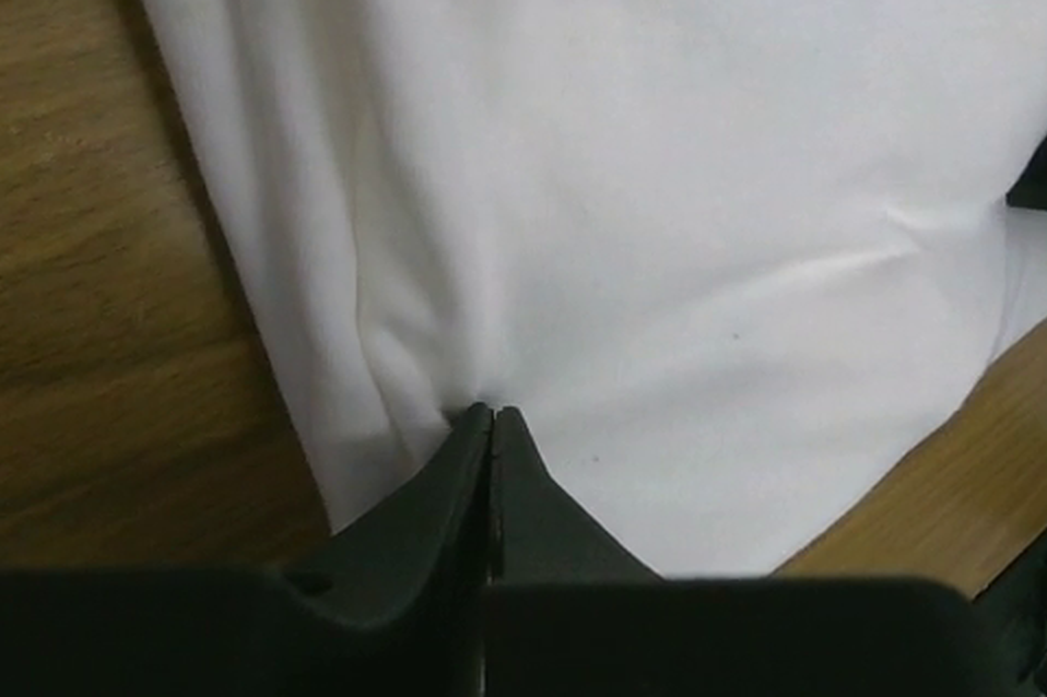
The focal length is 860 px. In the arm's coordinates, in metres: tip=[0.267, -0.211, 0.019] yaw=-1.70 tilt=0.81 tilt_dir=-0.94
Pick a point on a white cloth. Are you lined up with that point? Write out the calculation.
White cloth: at (615, 108)
Going straight down, the gripper lands at: (472, 413)
Gap right in the picture ≈ 0.032 m
Gap up in the picture ≈ 0.052 m
Picture right, in the arm's axes = (cos(yaw), sin(yaw)) = (cos(-1.70), sin(-1.70)) = (-0.129, -0.992)
Picture up, in the arm's axes = (-sin(yaw), cos(yaw)) = (0.992, -0.129)
Move = gap right × picture right + gap up × picture up = 0.032 × (-0.129, -0.992) + 0.052 × (0.992, -0.129) = (0.047, -0.038) m
Goal = tip + move = (0.267, -0.211) + (0.047, -0.038) = (0.314, -0.249) m
Length of the move = √(0.047² + (-0.038)²) = 0.060 m
Lined up (within 0.02 m)? 0.060 ≥ 0.02, so no
